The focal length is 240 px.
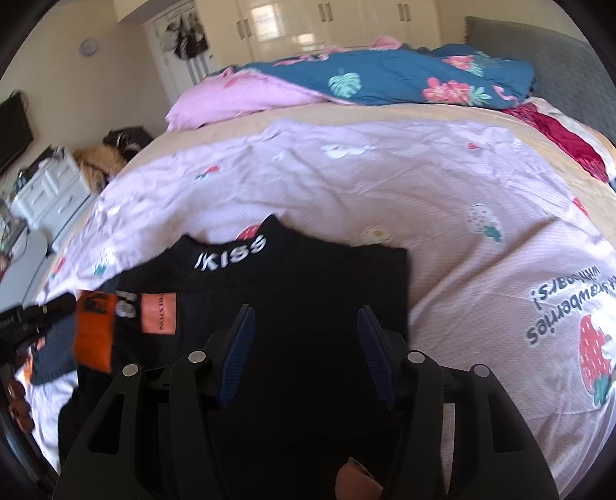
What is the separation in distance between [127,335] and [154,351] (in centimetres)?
4.9

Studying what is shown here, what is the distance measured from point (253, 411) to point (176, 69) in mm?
3558

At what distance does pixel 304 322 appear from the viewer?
190 millimetres

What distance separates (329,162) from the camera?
0.37 m

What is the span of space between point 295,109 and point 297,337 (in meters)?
0.81

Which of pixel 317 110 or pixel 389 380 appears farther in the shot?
pixel 317 110

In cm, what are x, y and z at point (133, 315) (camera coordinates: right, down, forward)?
(-20.0, 7.3, 21.4)

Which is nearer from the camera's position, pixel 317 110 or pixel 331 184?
pixel 331 184

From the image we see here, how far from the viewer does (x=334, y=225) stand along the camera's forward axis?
275mm

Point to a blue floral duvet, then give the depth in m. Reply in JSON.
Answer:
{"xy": [385, 77], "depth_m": 0.585}

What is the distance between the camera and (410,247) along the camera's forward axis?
0.752 ft

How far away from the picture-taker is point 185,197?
387 mm

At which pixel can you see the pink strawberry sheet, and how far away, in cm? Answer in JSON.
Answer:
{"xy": [443, 200], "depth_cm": 26.5}

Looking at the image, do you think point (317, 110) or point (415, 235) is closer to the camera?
point (415, 235)

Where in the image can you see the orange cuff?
(94, 335)

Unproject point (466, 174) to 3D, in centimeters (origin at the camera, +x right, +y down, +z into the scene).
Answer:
(24.9, -12.3, 29.2)

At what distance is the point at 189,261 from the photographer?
0.875 feet

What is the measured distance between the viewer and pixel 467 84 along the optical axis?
1.711 ft

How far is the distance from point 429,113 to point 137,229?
803mm

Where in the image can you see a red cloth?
(558, 131)

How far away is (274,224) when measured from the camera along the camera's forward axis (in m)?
0.26
